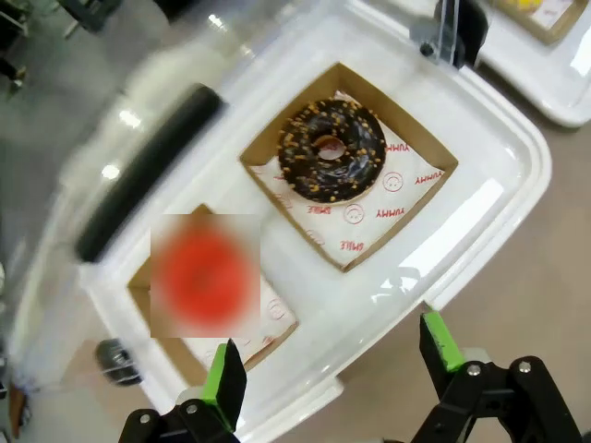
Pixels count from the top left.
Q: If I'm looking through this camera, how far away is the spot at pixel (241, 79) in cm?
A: 33.4
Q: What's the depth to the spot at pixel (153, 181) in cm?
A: 11.8
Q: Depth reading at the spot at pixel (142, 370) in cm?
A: 31.2
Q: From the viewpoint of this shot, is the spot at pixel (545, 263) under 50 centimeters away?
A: Yes.
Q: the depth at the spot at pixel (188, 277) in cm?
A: 29.6
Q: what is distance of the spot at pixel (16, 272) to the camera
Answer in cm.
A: 166.8
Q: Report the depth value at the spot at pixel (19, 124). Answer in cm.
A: 186.4
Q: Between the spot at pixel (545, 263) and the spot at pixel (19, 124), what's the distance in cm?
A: 296.6
